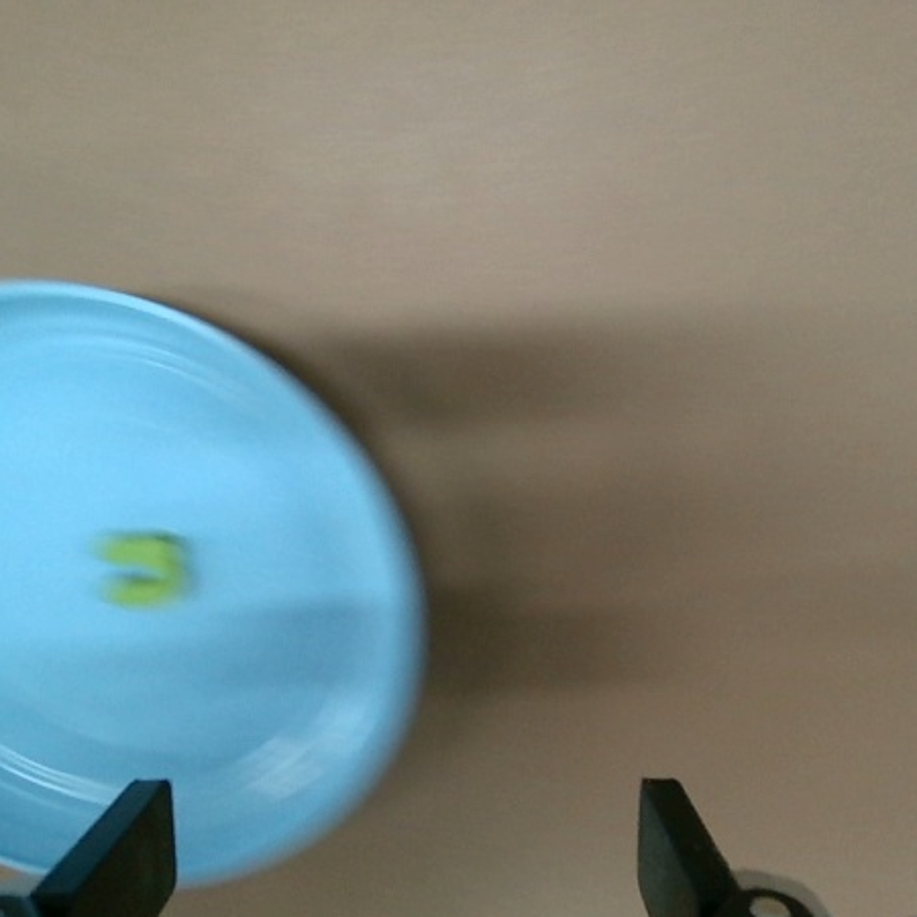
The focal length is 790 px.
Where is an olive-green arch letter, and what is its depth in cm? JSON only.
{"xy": [141, 569], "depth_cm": 25.1}
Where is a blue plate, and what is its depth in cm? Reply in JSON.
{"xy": [5, 408], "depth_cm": 23.9}
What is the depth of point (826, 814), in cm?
29.0
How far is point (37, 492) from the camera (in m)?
0.25
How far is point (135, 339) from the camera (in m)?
0.23
